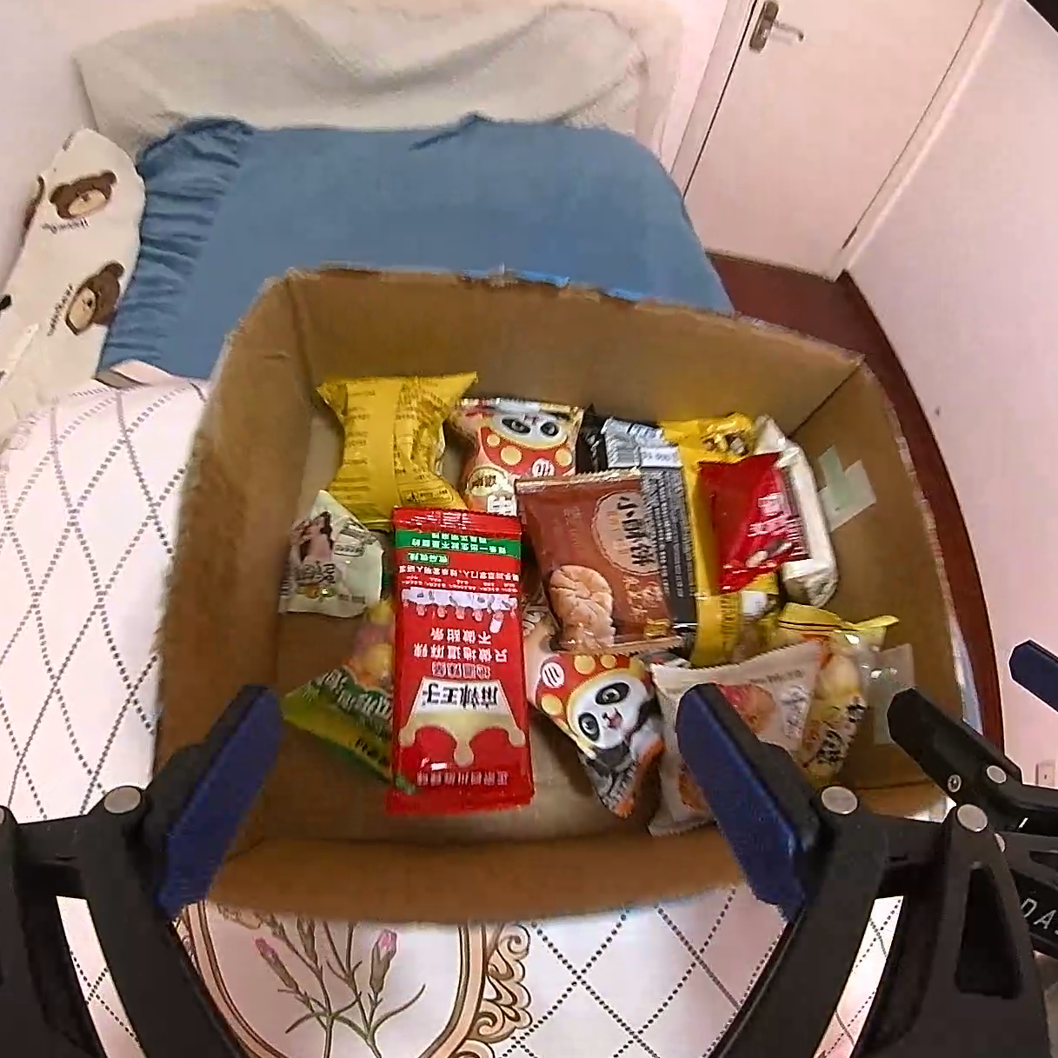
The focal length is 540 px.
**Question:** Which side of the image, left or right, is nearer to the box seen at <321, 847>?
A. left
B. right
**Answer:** A

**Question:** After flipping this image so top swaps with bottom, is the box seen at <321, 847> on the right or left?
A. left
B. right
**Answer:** A

